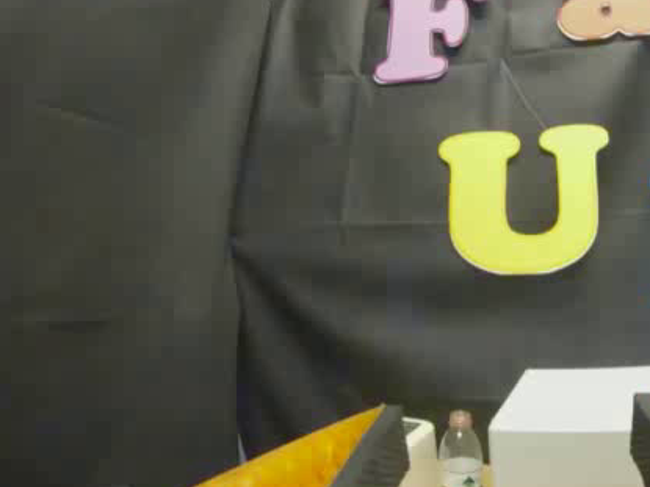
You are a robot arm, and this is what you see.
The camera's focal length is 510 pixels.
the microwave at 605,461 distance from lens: 49.3 cm
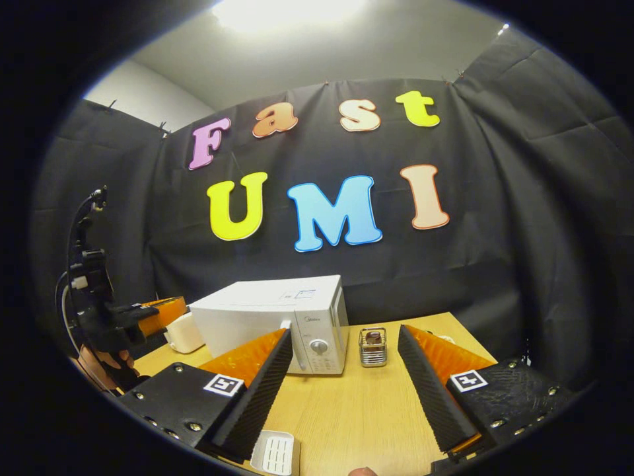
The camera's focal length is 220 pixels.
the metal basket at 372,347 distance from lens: 46.6 cm
